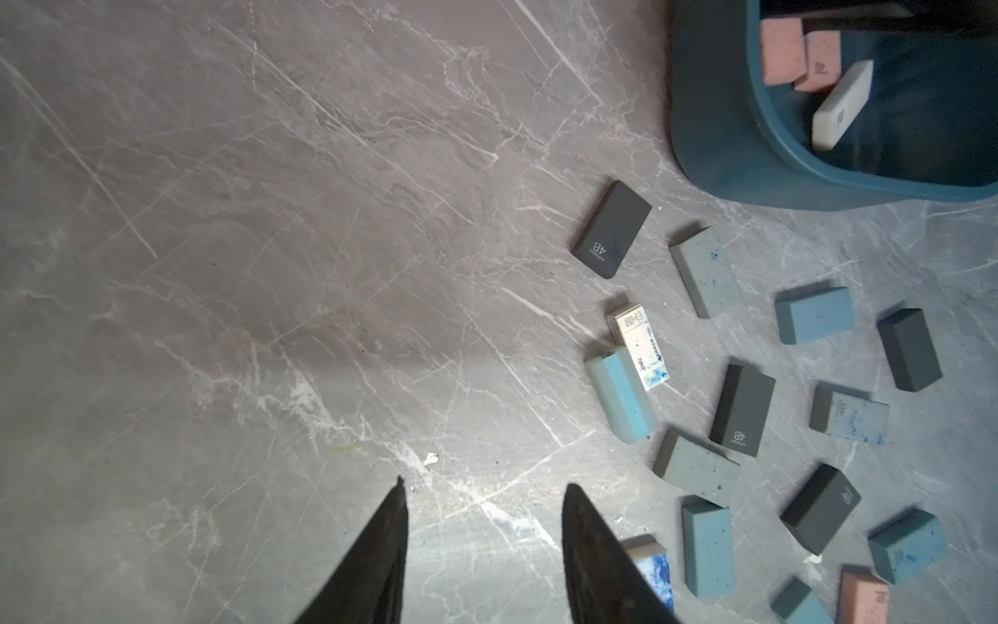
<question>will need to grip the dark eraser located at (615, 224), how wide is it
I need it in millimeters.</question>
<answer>26 mm</answer>
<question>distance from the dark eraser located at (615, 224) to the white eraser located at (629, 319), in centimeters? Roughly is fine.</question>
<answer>5 cm</answer>
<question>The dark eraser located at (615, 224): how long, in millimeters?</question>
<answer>47 mm</answer>
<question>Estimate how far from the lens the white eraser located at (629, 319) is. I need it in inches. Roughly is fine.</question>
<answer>7 in</answer>
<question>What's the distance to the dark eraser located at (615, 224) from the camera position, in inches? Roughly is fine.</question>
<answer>7 in</answer>
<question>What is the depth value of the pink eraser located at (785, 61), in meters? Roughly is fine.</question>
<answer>0.20 m</answer>
